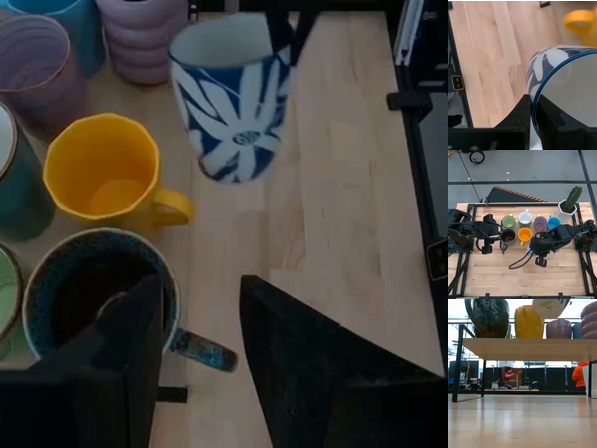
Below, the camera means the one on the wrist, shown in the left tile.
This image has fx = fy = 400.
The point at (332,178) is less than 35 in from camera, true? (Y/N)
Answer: Y
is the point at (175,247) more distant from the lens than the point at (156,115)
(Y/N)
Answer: Y
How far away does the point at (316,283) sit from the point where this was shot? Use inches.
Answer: 20.7 in
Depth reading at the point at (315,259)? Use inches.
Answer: 21.1 in
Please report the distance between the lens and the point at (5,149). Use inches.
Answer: 10.7 in
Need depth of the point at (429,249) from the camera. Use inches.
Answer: 21.1 in
